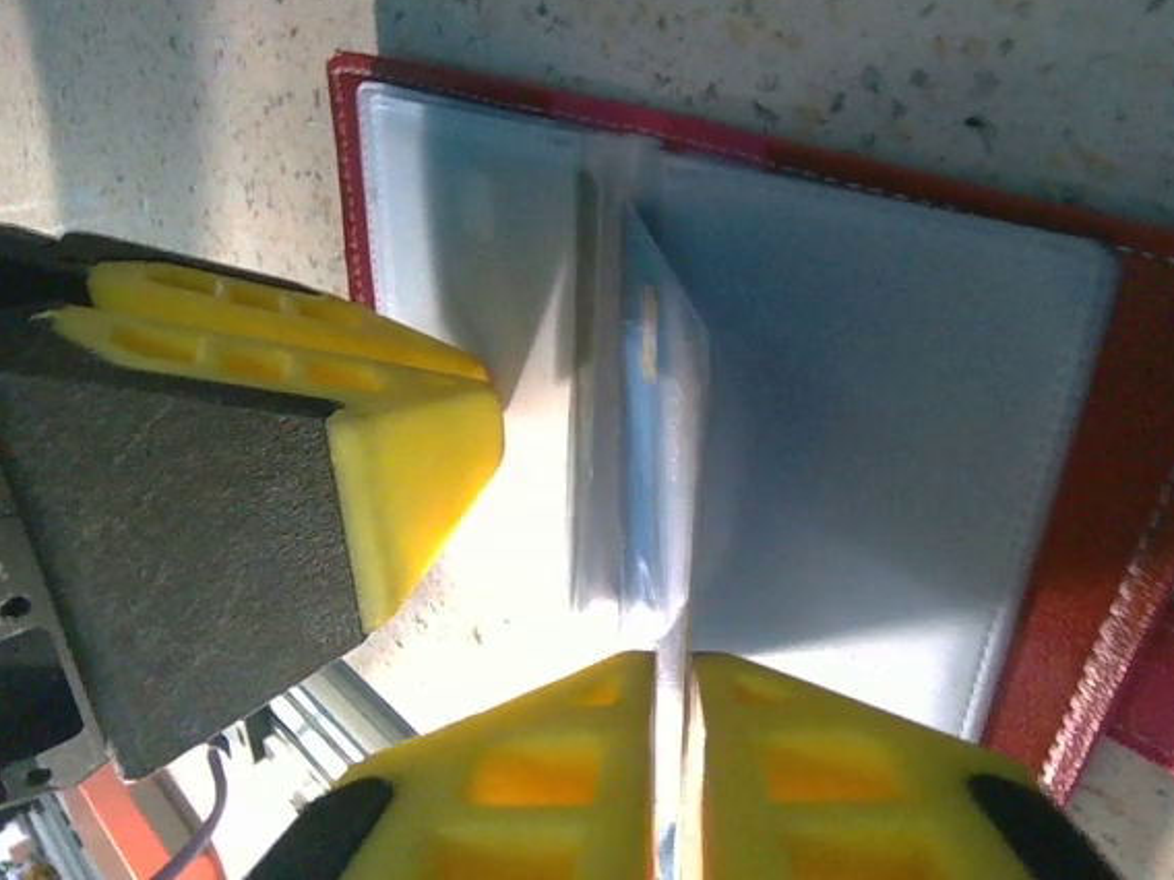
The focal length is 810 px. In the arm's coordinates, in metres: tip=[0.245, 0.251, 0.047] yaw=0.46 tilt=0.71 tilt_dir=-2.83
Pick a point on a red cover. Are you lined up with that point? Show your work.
Red cover: at (1156, 488)
Spot straight below the gripper: (829, 562)
Offset right in the image ≈ 0.038 m
Offset up in the image ≈ 0.025 m
Image right, in the arm's axes = (cos(yaw), sin(yaw)) = (cos(0.46), sin(0.46)) = (0.896, 0.444)
Image up, in the arm's axes = (-sin(yaw), cos(yaw)) = (-0.444, 0.896)
Move = offset right · image right + offset up · image up = 0.038 · (0.896, 0.444) + 0.025 · (-0.444, 0.896) = (0.023, 0.039) m
New position = tip + move = (0.245, 0.251) + (0.023, 0.039) = (0.268, 0.290) m
Distance to move = √(0.023² + 0.039²) = 0.045 m
Lined up (within 0.02 m)? 0.045 ≥ 0.02, so no
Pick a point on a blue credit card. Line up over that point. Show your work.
Blue credit card: at (643, 428)
Spot straight below the gripper: (829, 562)
Offset right in the image ≈ -0.031 m
Offset up in the image ≈ 0.014 m
Image right, in the arm's axes = (cos(yaw), sin(yaw)) = (cos(0.46), sin(0.46)) = (0.896, 0.444)
Image up, in the arm's axes = (-sin(yaw), cos(yaw)) = (-0.444, 0.896)
Move = offset right · image right + offset up · image up = -0.031 · (0.896, 0.444) + 0.014 · (-0.444, 0.896) = (-0.034, -0.001) m
New position = tip + move = (0.245, 0.251) + (-0.034, -0.001) = (0.211, 0.250) m
Distance to move = √((-0.034)² + (-0.001)²) = 0.034 m
Lined up before the move (within 0.02 m)? 0.034 ≥ 0.02, so no
